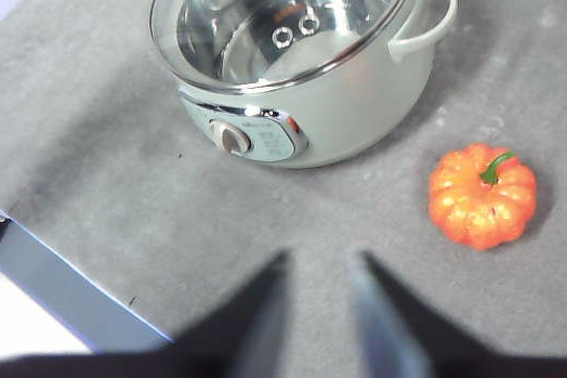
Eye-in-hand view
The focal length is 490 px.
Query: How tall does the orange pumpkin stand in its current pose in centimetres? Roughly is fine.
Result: About 6 cm
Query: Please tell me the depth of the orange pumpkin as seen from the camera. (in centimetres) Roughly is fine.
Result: About 36 cm
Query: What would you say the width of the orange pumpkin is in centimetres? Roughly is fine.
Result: About 8 cm
